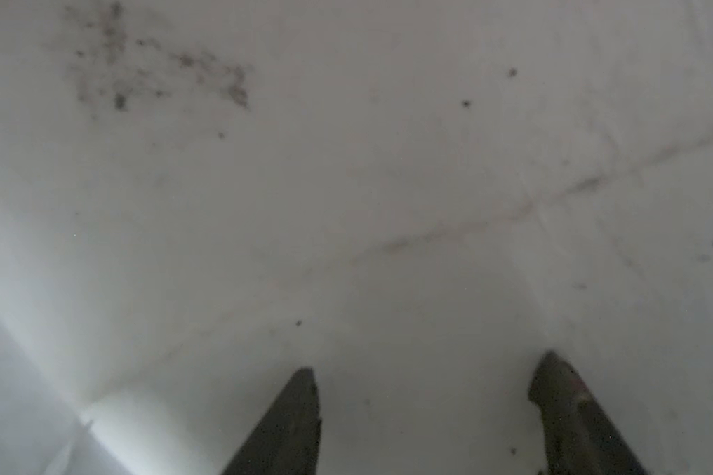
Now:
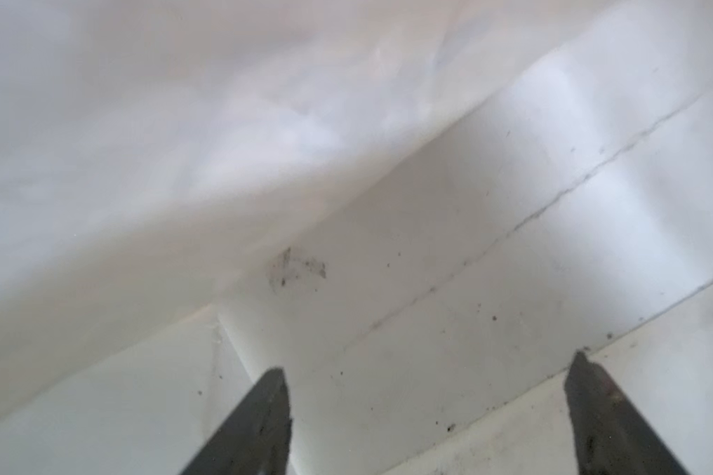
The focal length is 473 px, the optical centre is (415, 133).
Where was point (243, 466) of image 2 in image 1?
on the gripper
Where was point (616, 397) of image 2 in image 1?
on the gripper
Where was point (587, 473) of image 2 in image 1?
on the gripper
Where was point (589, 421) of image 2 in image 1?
on the gripper
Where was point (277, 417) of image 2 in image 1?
on the gripper
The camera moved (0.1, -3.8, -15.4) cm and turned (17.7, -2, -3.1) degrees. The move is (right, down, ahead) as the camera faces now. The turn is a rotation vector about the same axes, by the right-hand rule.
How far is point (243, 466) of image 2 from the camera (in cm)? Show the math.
Match in image 1: it moves with the camera, so can't triangulate
Depth by eye ≈ 7.6 cm
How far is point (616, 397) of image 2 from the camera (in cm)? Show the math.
Match in image 1: it moves with the camera, so can't triangulate
Depth by eye ≈ 8.5 cm
